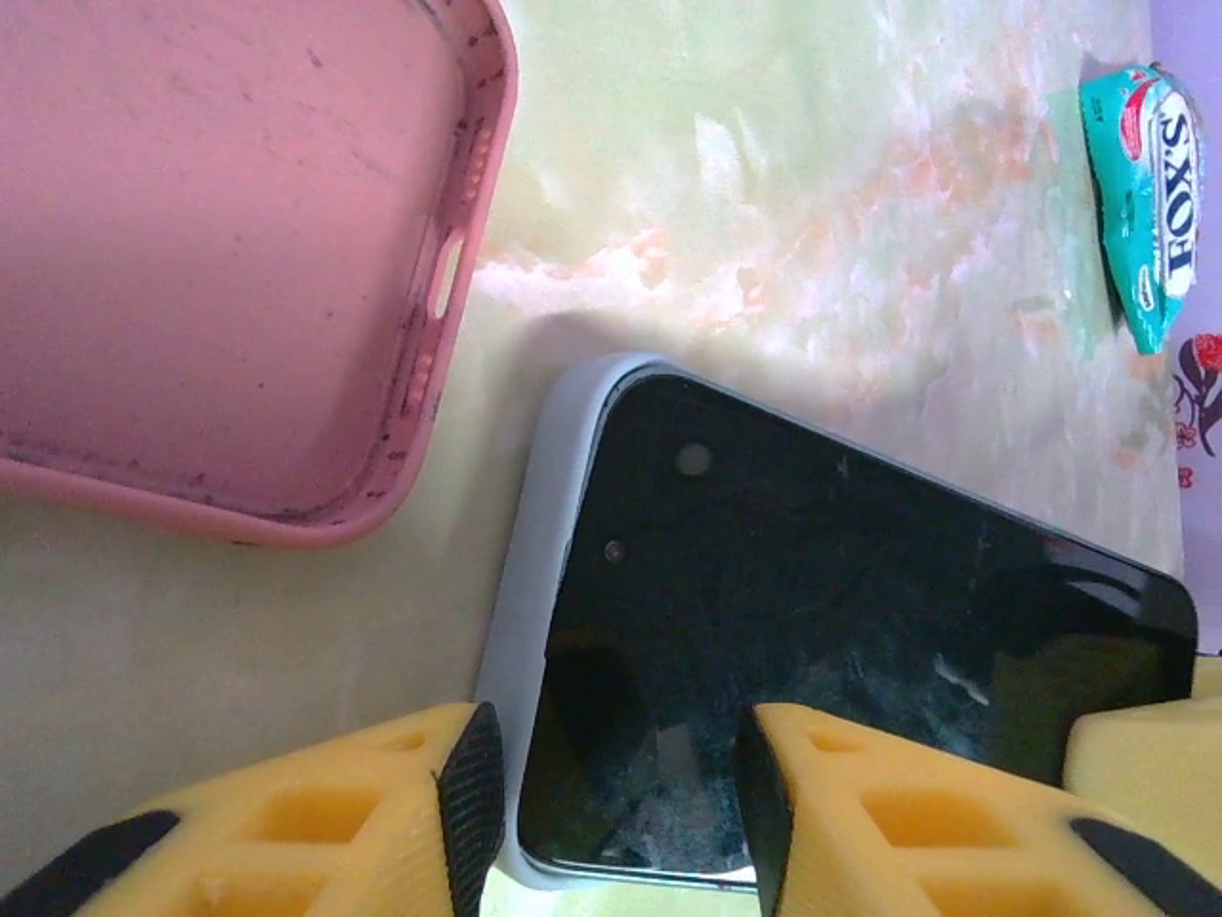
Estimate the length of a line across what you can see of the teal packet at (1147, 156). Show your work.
Real span ≈ 12.4 cm
Edges: (1134, 68), (1173, 321)
Span in pixels = √((1173 − 1134)² + (321 − 68)²) = 256 px
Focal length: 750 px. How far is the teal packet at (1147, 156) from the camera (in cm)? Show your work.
Distance from the camera = focal length × real span ÷ span in pixels = 750 × 12.4 ÷ 256 = 36.3 cm
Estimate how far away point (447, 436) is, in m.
0.100
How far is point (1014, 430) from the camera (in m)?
0.270
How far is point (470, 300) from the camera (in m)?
0.103
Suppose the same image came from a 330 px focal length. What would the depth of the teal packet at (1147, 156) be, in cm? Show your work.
Distance from the camera = focal length × real span ÷ span in pixels = 330 × 12.4 ÷ 256 = 16.0 cm
